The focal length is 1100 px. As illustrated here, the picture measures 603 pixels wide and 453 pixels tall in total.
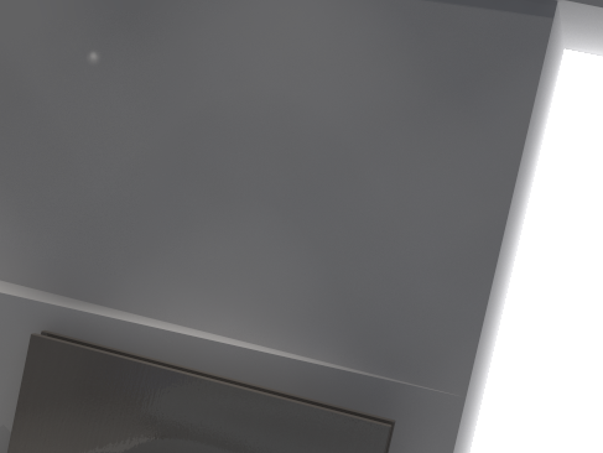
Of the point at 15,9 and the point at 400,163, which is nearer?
the point at 400,163

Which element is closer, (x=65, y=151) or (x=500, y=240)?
(x=500, y=240)

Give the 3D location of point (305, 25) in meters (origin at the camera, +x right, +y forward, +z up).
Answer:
(0.01, 3.07, 0.55)

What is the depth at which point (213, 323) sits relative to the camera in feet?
10.4

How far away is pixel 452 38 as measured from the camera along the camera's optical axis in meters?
2.97

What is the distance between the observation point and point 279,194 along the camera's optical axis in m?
3.11

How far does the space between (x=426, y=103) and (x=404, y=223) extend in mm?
333

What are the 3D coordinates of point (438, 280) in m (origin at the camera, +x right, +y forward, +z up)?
(0.38, 3.01, -0.15)

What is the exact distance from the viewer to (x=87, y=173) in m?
3.25

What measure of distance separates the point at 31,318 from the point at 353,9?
1250 millimetres

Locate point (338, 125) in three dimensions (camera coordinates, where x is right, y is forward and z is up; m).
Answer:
(0.10, 3.06, 0.28)

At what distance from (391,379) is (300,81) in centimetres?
87

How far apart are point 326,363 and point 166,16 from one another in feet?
3.53

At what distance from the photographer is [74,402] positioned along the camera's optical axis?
3.05 m

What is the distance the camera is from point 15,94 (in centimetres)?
330

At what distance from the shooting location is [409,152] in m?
3.02

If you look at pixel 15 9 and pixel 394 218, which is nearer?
pixel 394 218

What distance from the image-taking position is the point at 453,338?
3.01 meters

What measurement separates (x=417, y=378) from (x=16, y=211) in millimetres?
1279

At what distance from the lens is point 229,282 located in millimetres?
3161

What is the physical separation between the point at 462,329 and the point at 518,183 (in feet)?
1.46
